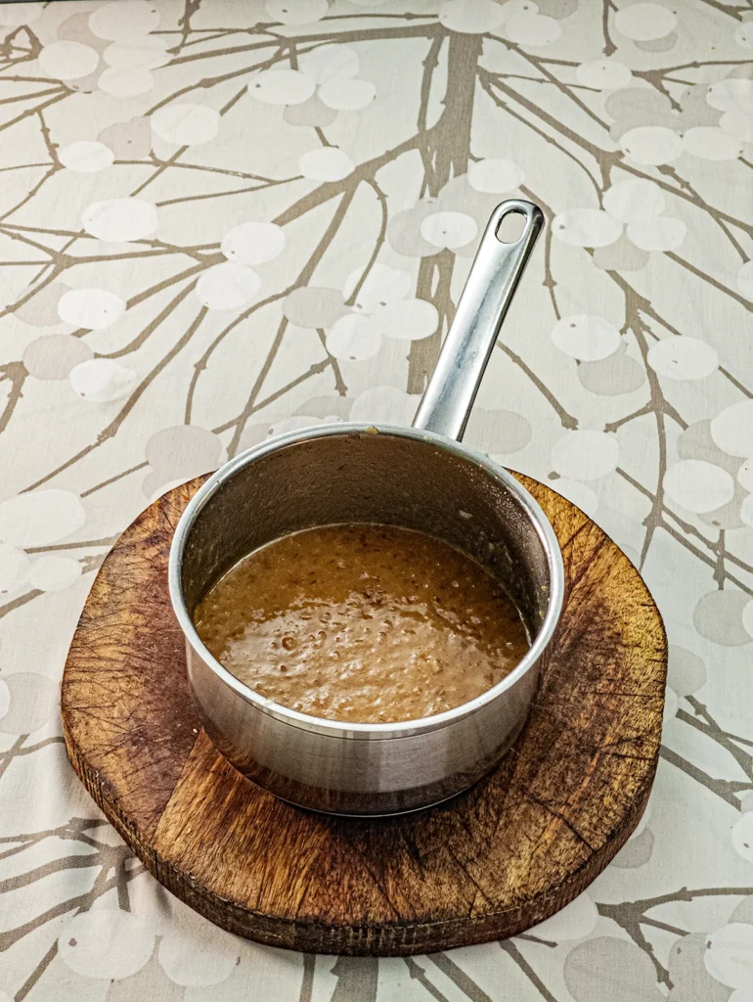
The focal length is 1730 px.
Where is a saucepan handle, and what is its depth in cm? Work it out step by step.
Location: (477, 323)
Opposite edges: (435, 431), (524, 201)
Size in pixels = sqrt((524 - 435)^2 + (431 - 201)^2) = 247 px
Real size: about 11.2 cm
Distance = focal length * real size / size in pixels = 1730 * 11.2 / 247 = 78.4 cm
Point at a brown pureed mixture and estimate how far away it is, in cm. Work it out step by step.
Location: (363, 623)
Opposite edges: (195, 614), (525, 635)
Size in pixels = sqrt((525 - 195)^2 + (635 - 614)^2) = 331 px
Real size: about 14.5 cm
Distance = focal length * real size / size in pixels = 1730 * 14.5 / 331 = 75.8 cm
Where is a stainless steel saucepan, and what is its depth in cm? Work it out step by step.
Location: (405, 500)
Opposite edges: (304, 805), (495, 209)
Size in pixels = sqrt((495 - 304)^2 + (805 - 209)^2) = 626 px
Real size: about 27.2 cm
Distance = focal length * real size / size in pixels = 1730 * 27.2 / 626 = 75.2 cm
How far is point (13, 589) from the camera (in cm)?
83.9
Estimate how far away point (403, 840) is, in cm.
70.7
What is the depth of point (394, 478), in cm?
78.7
